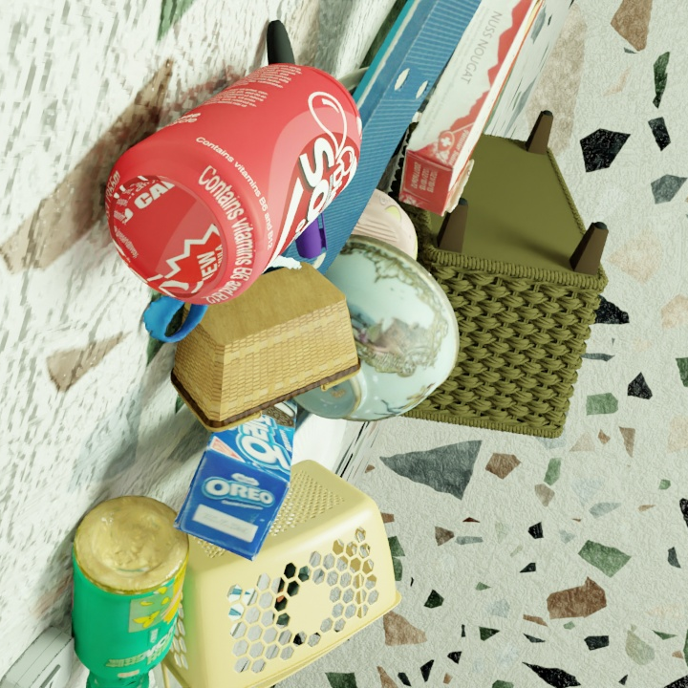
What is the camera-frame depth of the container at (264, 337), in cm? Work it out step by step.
Edges: (172, 383), (347, 307)
Real size parallel to the image plane ~ 11.9 cm
Apparent size = sqrt((347 - 172)**2 + (383 - 307)**2) = 191 px
Focal length ~ 880 px
Depth = focal length * real size / apparent size = 880 * 11.9 / 191 = 54.8 cm
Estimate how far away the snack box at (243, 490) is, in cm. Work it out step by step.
Edges: (284, 402), (223, 549)
Real size parallel to the image plane ~ 11.2 cm
Apparent size = sqrt((284 - 223)**2 + (549 - 402)**2) = 159 px
Depth = focal length * real size / apparent size = 880 * 11.2 / 159 = 62.0 cm
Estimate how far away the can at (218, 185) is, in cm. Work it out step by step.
Edges: (331, 75), (134, 273)
Real size parallel to the image plane ~ 13.0 cm
Apparent size = sqrt((331 - 134)**2 + (273 - 75)**2) = 279 px
Depth = focal length * real size / apparent size = 880 * 13.0 / 279 = 41.0 cm
